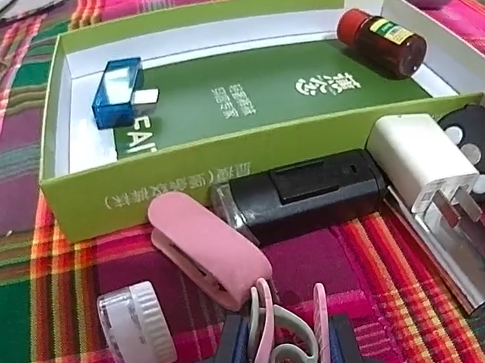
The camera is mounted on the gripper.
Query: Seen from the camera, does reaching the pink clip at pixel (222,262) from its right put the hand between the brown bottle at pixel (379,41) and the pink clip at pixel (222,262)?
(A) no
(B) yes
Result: B
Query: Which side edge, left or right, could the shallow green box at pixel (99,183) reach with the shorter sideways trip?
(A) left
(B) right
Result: A
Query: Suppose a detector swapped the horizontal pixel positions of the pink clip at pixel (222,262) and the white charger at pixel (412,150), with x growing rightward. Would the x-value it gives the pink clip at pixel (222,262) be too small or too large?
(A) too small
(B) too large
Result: B
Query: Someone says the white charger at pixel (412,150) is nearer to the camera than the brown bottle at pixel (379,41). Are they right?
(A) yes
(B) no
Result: A
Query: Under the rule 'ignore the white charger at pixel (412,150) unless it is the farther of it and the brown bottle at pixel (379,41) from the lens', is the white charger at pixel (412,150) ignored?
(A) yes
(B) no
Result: A
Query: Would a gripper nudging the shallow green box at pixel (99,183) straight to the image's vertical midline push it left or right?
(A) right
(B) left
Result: A
